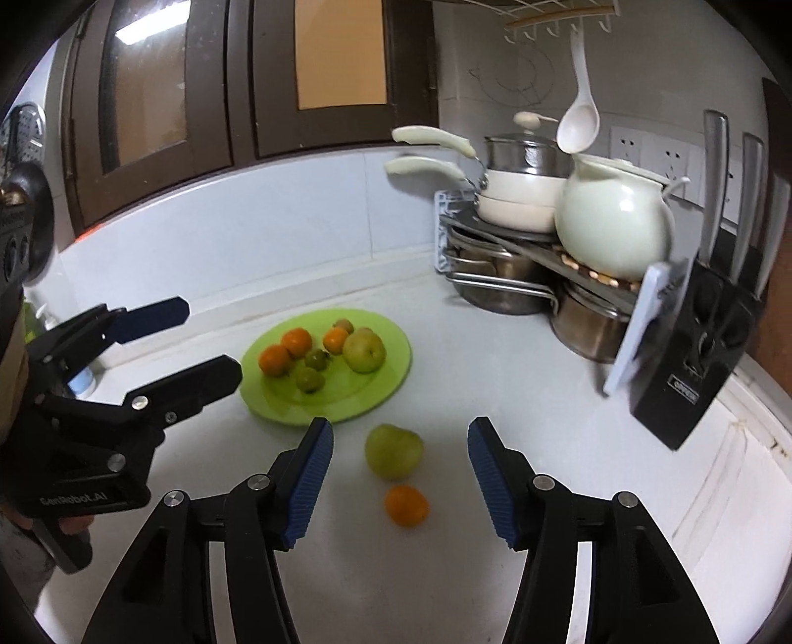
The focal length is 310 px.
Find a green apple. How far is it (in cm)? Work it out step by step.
Pixel: (365, 350)
Endpoints: (347, 335), (379, 367)
Size in the image = sqrt((379 - 347)**2 + (367 - 335)**2) = 45 px
True size ~ 5.1 cm
Depth = focal length * true size / size in the image = 310 * 5.1 / 45 = 35.1 cm
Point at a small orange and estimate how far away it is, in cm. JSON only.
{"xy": [406, 505], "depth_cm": 20.4}
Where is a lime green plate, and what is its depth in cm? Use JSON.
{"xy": [386, 381], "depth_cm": 32.8}
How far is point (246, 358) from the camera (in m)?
0.36
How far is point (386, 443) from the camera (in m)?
0.23
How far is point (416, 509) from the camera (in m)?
0.20
